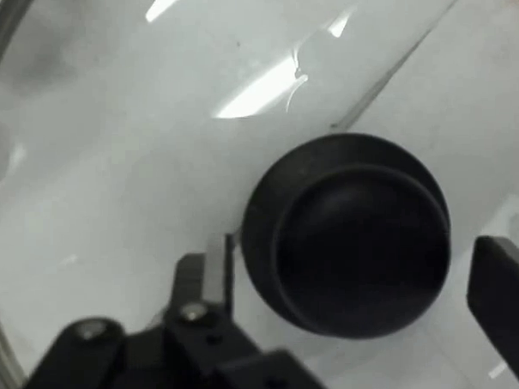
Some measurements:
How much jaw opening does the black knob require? It's about 6.2 centimeters across.
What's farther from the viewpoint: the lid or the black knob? The lid, I'd say.
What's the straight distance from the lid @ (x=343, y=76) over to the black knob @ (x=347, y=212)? I'd say 5.5 centimeters.
